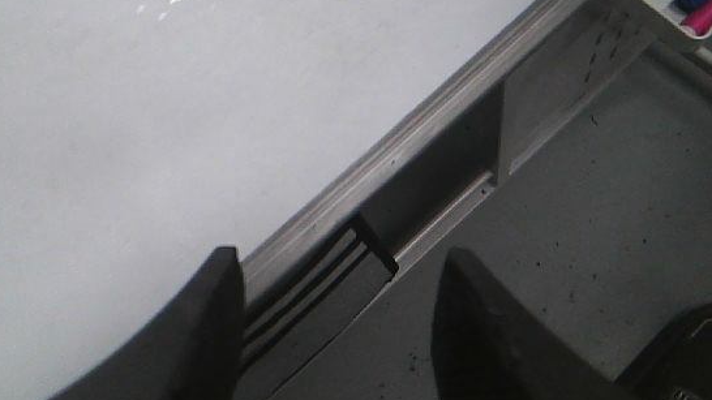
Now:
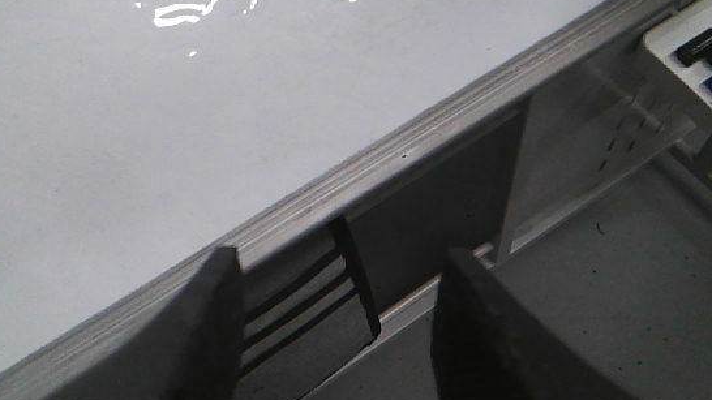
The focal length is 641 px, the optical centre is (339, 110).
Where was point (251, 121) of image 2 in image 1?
[245, 163]
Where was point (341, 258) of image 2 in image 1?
[351, 230]
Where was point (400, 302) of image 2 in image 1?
[413, 239]
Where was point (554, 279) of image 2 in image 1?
[556, 175]
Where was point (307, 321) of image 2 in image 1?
[328, 285]
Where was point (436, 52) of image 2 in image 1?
[407, 60]
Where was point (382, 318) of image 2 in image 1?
[398, 257]
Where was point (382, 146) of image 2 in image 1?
[371, 156]
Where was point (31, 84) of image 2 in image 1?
[36, 178]
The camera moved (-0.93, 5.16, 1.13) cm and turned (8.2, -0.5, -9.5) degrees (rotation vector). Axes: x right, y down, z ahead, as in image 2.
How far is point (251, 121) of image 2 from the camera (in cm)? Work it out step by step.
Same point in image 1: (245, 163)
Lens distortion: small
With the camera's turn undone = (245, 163) rotated by (-8.2, 0.5, 9.5) degrees = (234, 240)
Shift in y = 240 − 121 = 119 px
Pixels from centre = 240 − 110 = 130 px
Depth = (focal length × move down − pixels from centre × move ahead) ÷ shift = (641 × 5.16 − 130 × 1.13) ÷ 119 = (3307.56 − 146.9) ÷ 119 = 3160.66 ÷ 119 = 26.6 cm
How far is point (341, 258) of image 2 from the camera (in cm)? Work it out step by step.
Same point in image 1: (351, 230)
Lens distortion: small
With the camera's turn undone = (351, 230) rotated by (-8.2, 0.5, 9.5) degrees = (329, 329)
Shift in y = 329 − 258 = 71 px
Pixels from centre = 329 − 110 = 219 px
Depth = (focal length × move down − pixels from centre × move ahead) ÷ shift = (641 × 5.16 − 219 × 1.13) ÷ 71 = (3307.56 − 247.47) ÷ 71 = 3060.09 ÷ 71 = 43.1 cm
